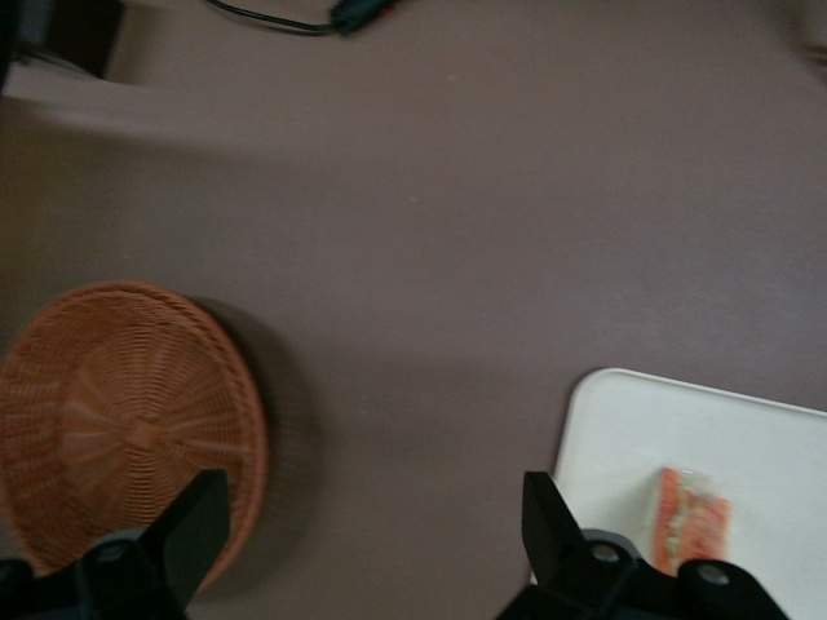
Please say if the round basket at (127, 390) is on the left or right of the tool. Return JSON. -> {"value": "left"}
